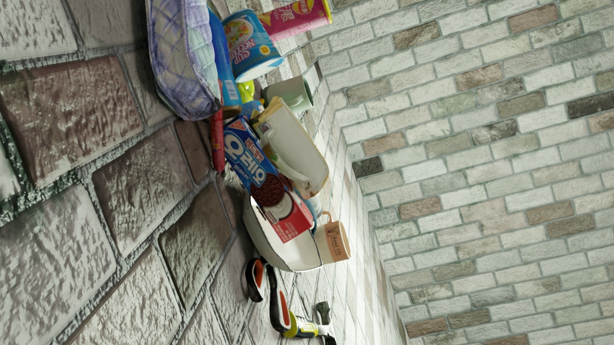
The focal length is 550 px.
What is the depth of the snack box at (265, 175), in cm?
86.1
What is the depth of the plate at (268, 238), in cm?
94.8
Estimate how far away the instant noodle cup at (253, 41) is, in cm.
98.9
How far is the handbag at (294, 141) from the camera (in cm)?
88.0
